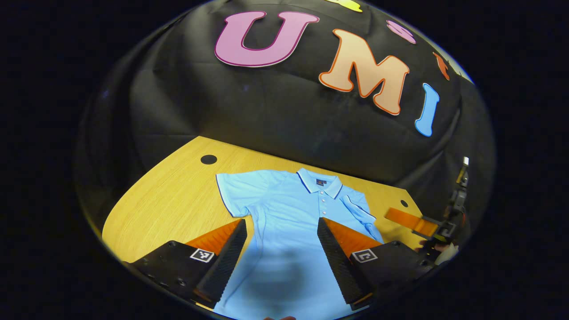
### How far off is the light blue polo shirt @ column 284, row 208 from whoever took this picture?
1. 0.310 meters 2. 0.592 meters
1

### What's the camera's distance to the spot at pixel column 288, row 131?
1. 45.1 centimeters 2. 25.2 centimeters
1

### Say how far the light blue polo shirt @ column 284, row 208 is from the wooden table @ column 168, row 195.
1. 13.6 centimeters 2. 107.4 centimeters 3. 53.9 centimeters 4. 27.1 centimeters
4

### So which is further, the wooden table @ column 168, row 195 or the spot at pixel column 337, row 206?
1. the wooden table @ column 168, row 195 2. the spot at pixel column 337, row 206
2

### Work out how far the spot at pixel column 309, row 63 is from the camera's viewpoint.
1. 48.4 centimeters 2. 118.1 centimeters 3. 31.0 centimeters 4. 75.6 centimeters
3

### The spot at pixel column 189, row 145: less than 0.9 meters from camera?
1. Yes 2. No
1

